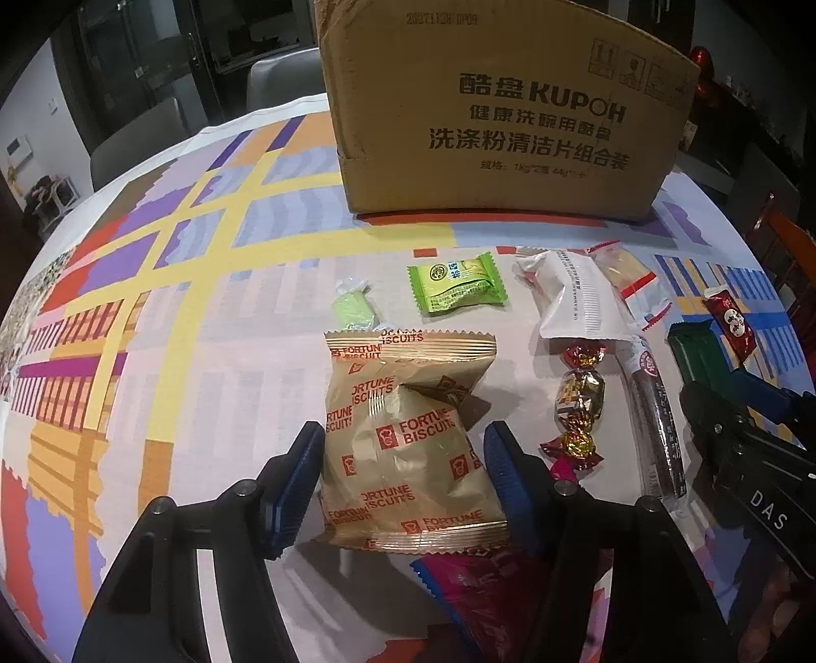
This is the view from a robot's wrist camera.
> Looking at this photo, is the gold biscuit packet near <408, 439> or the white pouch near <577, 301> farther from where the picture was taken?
The white pouch
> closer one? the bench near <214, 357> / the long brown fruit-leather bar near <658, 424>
The long brown fruit-leather bar
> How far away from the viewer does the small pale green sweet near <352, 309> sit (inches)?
Roughly 5.7 in
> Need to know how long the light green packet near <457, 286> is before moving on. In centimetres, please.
Roughly 4.6 cm
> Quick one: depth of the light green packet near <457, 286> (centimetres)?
Roughly 14.8 cm
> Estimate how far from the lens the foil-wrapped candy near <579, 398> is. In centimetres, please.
Roughly 10.9 cm
